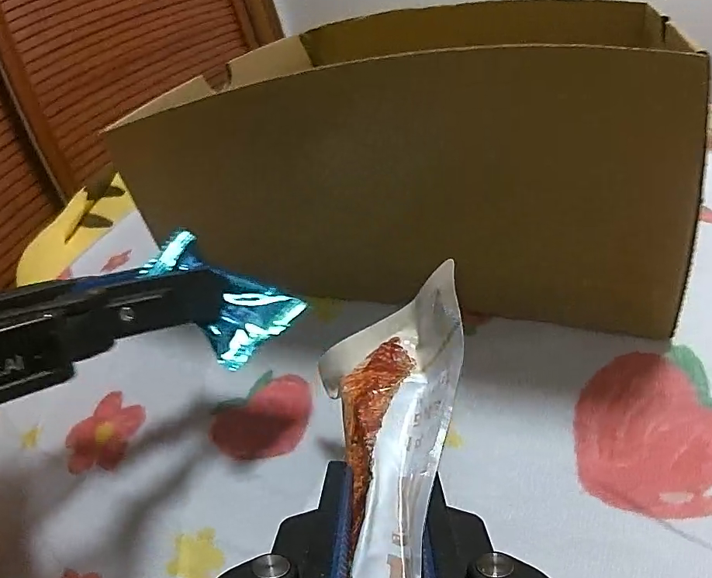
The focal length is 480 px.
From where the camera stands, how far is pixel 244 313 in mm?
174

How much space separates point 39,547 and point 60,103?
0.877 m

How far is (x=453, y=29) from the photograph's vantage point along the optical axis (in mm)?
345

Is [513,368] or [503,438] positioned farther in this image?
[513,368]

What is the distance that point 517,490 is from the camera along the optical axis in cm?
14.5

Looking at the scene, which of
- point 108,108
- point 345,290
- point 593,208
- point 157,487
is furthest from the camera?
point 108,108

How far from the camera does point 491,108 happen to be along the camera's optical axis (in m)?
0.151

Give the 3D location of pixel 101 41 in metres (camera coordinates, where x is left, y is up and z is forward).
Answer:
(0.537, 0.544, 0.814)

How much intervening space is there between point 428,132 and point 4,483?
29.1 centimetres

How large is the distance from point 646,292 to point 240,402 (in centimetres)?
18.5

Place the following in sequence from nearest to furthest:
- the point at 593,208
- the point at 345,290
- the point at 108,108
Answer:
the point at 593,208
the point at 345,290
the point at 108,108

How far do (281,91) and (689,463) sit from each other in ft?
0.687

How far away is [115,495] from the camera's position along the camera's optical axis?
0.608 ft

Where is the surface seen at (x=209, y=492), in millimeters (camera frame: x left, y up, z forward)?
(61, -81, 176)

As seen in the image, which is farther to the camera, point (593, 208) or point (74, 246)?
point (74, 246)

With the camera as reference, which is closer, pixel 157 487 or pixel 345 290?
pixel 157 487

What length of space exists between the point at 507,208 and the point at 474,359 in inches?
2.60

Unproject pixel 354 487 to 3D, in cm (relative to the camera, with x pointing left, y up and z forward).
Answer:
(0.1, -4.8, 10.8)

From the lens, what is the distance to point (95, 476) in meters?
0.197

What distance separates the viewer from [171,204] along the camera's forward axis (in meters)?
0.266

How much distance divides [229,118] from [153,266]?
0.251 feet

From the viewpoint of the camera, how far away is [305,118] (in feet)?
0.611

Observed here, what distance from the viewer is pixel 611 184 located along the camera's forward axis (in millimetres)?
147
